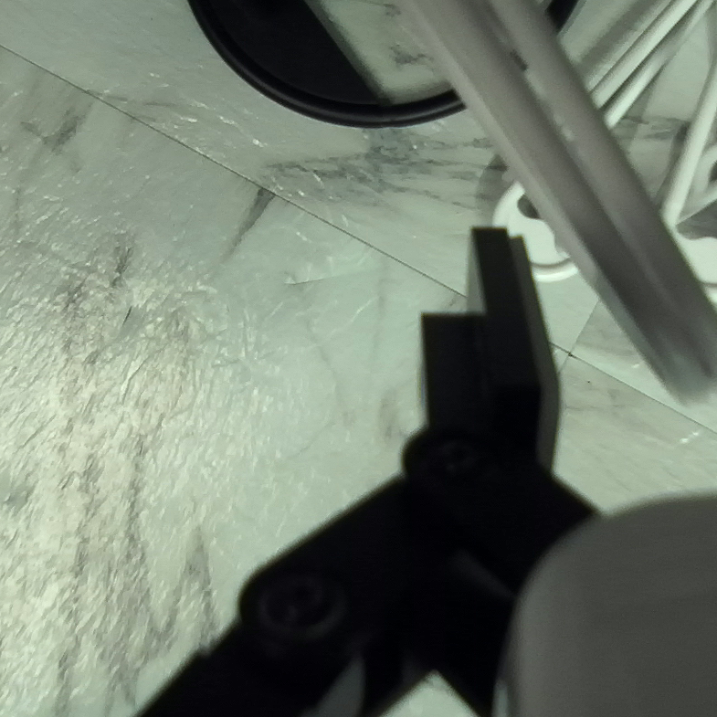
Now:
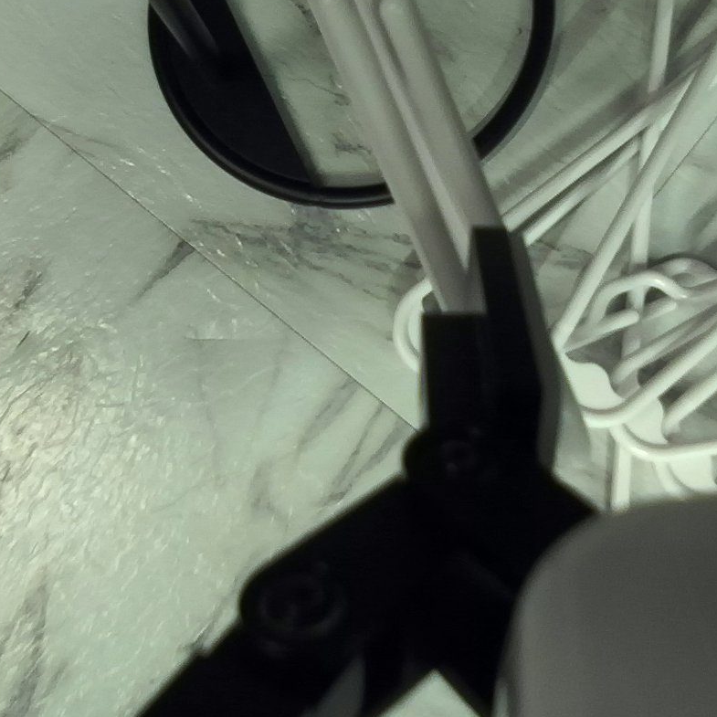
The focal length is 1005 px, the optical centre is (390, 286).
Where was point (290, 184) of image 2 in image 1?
[357, 109]
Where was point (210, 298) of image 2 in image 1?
[301, 240]
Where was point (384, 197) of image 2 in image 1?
[456, 105]
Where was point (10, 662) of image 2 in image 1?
[186, 620]
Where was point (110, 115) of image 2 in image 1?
[161, 74]
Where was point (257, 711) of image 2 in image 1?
on the gripper
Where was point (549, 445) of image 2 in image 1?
on the gripper
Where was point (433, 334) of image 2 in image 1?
on the gripper
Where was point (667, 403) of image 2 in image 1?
out of view
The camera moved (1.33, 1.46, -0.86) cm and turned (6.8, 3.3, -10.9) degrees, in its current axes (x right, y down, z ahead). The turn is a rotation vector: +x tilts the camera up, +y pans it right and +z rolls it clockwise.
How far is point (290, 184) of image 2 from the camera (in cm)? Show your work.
Same point in image 1: (357, 109)
Lens distortion: small
Corrected for the turn = (357, 109) rotated by (-6.8, -3.3, 10.9) degrees = (323, 221)
Disparity in y = 221 - 184 = 37 px
Pixels from centre = 221 - 286 = -65 px
Depth = (focal length · move down - pixels from centre · move ahead) / disparity = (1005 · 1.46 - (-65) · (-0.86)) / 37 = (1467.3 - 55.9) / 37 = 1411.4 / 37 = 38.1 cm
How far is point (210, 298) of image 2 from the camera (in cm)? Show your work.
Same point in image 1: (301, 240)
Lens distortion: small
Corrected for the turn = (301, 240) rotated by (-6.8, -3.3, 10.9) degrees = (242, 337)
Disparity in y = 337 - 298 = 39 px
Pixels from centre = 337 - 286 = 51 px
Depth = (focal length · move down - pixels from centre · move ahead) / disparity = (1005 · 1.46 - 51 · (-0.86)) / 39 = (1467.3 - (-43.86)) / 39 = 1511.16 / 39 = 38.7 cm
